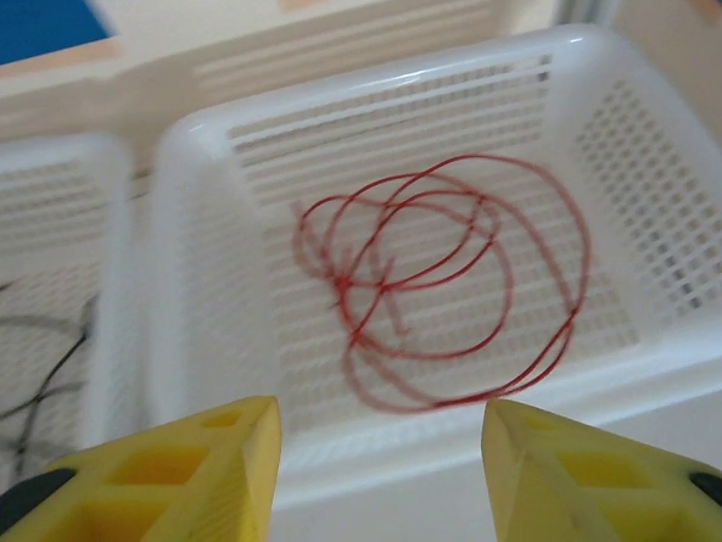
Where's the white perforated plastic basket at <564, 98> relative to you, gripper frame, all three ways in meters?
Approximately 0.146 meters to the right, 0.009 meters up and 0.329 meters forward.
